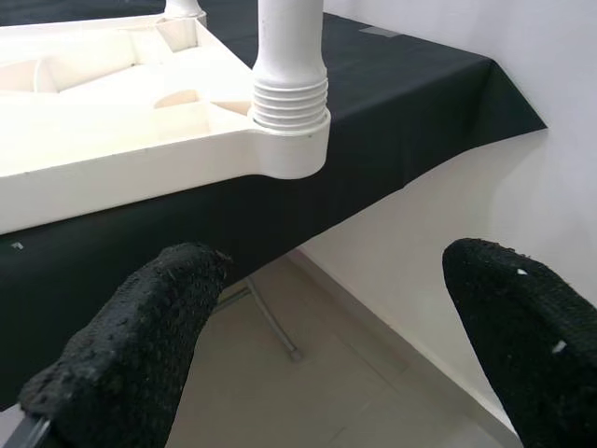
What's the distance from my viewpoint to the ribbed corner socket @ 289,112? ~22.6 centimeters
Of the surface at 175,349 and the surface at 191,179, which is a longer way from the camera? the surface at 191,179
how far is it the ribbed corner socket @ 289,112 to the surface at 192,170 ~6.9 centimeters
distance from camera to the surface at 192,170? ~23.4 centimeters
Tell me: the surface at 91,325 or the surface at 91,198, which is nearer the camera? the surface at 91,325
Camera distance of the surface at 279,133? ~23.1 centimeters
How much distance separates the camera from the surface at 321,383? ~84.7 centimeters
